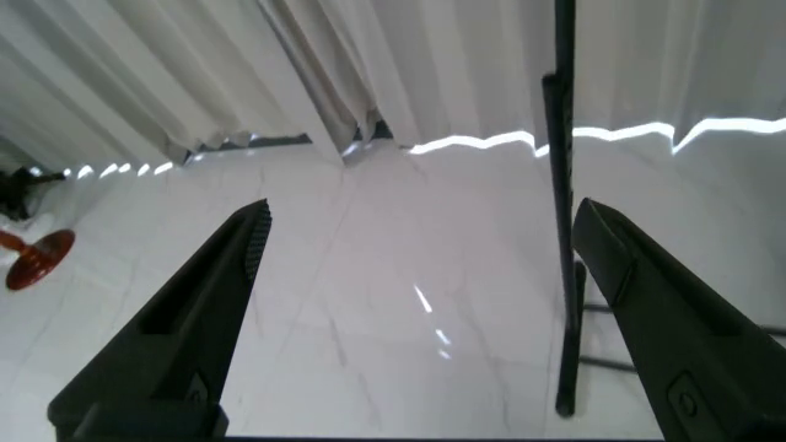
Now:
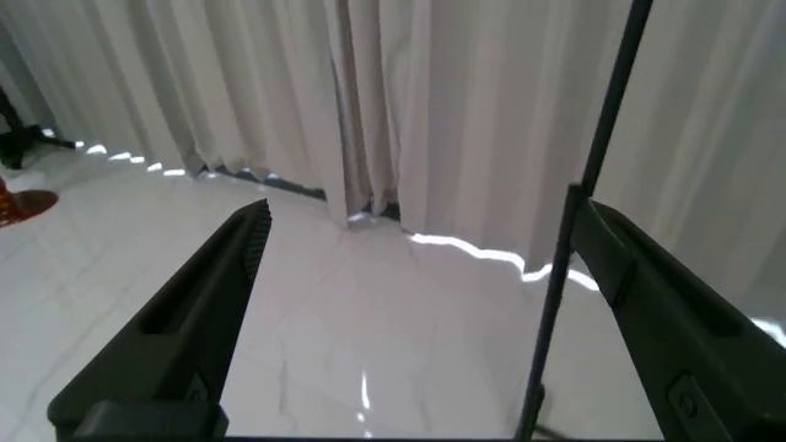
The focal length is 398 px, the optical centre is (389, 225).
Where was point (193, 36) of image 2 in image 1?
[103, 23]
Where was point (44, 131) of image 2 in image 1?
[32, 171]
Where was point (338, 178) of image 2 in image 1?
[314, 118]
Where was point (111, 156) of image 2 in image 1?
[100, 173]
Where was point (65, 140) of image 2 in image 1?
[54, 173]
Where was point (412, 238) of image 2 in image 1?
[411, 152]
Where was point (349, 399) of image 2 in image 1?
[400, 334]
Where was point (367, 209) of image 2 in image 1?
[358, 137]
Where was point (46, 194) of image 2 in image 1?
[62, 233]
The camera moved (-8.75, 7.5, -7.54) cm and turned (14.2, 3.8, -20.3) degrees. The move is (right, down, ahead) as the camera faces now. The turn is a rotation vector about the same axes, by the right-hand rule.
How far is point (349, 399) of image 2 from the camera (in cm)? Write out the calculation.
Match in image 1: (400, 334)
Lens distortion: small
With the camera's turn undone = (400, 334) rotated by (-14.2, -3.8, 20.3) degrees = (312, 440)
Shift in y = 440 - 399 = 41 px
Pixels from centre = 440 - 225 = 215 px
Depth = (focal length * move down - pixels from centre * move ahead) / shift = (398 * 7.5 - 215 * (-7.54)) / 41 = (2985 - (-1621.1)) / 41 = 4606.1 / 41 = 112.3 cm
